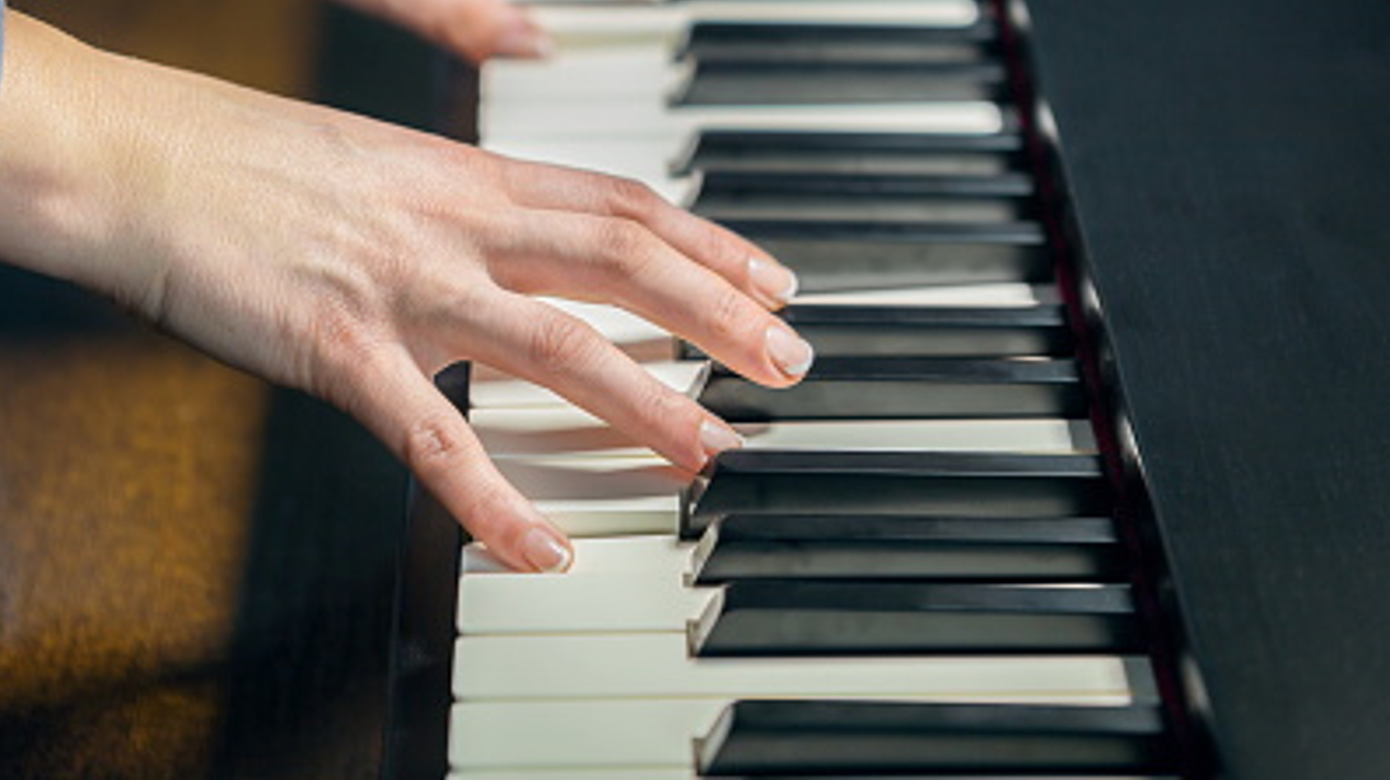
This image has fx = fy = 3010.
estimated depth of the white piano key at <761, 676> (centimeters): 63.2
the black piano key at <915, 620> real-world length (centimeters): 9.4
